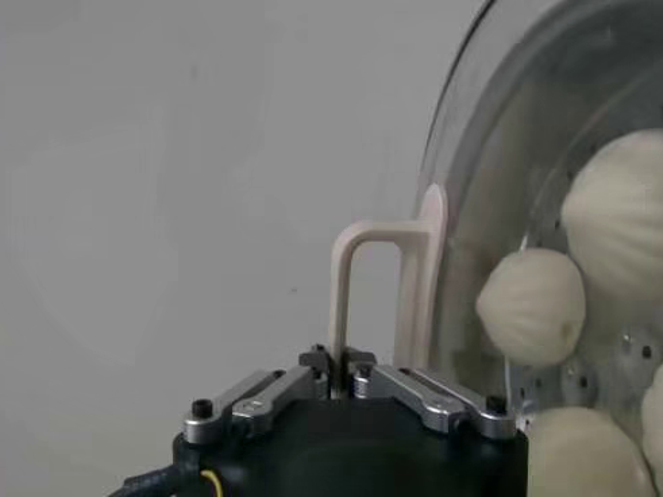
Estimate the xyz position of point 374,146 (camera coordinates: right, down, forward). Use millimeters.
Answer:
(47, -112, 493)

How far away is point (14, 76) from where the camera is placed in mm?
471

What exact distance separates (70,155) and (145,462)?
14.95 inches

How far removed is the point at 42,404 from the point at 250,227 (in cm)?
33.9

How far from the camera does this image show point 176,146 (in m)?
0.487

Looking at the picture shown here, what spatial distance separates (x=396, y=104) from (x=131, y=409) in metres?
0.475

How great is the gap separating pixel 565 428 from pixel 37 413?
0.573 metres

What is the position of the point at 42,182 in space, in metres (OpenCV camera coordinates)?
(-0.330, -0.075, 0.489)

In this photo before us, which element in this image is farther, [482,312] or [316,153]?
[316,153]

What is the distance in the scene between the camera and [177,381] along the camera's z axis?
526mm

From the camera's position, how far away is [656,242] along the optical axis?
188mm

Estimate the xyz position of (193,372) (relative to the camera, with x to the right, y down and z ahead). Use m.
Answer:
(-0.166, 0.148, 0.525)

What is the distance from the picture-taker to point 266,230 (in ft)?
1.646

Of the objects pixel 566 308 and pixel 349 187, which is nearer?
pixel 566 308

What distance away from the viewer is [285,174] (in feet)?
1.616

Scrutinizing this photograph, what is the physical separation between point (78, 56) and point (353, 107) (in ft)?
1.000

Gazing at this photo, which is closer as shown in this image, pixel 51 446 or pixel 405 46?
pixel 405 46

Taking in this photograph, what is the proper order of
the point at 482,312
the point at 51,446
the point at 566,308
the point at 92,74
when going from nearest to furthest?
the point at 566,308, the point at 482,312, the point at 92,74, the point at 51,446

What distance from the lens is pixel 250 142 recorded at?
1.591 ft

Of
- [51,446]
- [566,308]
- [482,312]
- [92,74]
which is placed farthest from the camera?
[51,446]

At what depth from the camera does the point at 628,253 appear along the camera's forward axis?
0.710ft

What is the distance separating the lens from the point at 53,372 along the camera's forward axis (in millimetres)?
518

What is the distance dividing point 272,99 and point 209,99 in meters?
0.069
